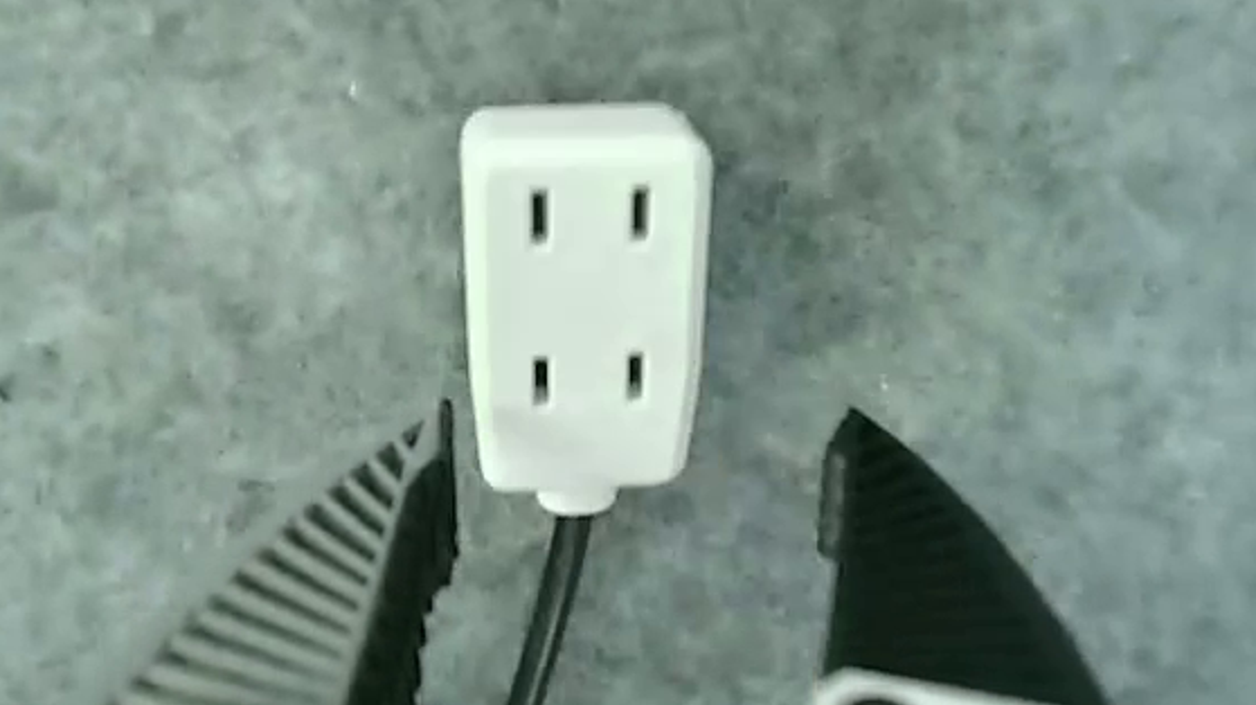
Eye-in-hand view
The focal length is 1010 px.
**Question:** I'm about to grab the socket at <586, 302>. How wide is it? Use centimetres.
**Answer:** 2.9

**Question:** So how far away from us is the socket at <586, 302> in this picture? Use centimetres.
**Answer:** 12.4

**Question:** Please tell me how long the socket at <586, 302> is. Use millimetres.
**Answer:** 54

